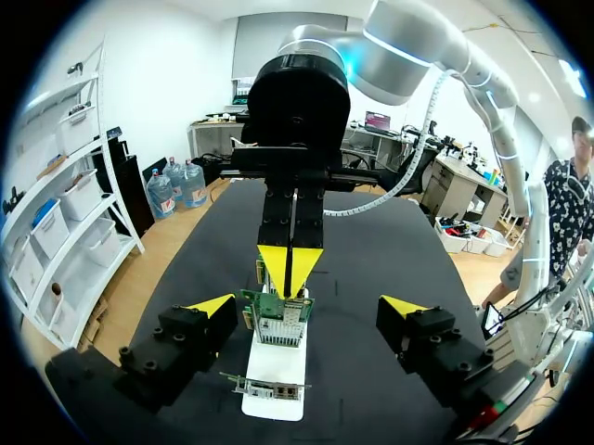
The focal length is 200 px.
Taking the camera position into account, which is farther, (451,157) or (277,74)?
(451,157)

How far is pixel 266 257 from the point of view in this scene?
12.9cm

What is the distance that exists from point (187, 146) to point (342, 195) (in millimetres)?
2584

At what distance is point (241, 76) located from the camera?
7.596 feet

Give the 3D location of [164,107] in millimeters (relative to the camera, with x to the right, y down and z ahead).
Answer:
(-1666, -1411, 1514)

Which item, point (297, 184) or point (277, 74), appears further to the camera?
point (297, 184)

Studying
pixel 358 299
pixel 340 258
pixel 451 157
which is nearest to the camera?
pixel 358 299

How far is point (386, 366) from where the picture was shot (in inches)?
8.94

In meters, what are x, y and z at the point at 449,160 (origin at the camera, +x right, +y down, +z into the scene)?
(1.685, -0.775, 1.745)

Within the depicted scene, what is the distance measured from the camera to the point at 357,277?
14.66 inches

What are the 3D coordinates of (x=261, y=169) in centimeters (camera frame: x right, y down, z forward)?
(-3.6, -4.6, 14.8)

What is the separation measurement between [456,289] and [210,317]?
0.496 metres

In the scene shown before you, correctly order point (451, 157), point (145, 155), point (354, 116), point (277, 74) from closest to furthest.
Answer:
1. point (277, 74)
2. point (145, 155)
3. point (451, 157)
4. point (354, 116)

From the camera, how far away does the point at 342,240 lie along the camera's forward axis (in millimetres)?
459

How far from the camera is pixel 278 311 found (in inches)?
6.77

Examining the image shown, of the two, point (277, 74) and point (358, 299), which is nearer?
point (277, 74)

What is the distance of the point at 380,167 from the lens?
5.982 ft

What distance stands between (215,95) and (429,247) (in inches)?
131.33

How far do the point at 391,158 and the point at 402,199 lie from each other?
7.566ft

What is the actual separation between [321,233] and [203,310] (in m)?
0.090

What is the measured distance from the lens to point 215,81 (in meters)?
2.156

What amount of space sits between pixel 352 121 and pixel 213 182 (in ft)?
6.500

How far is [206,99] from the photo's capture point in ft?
7.146
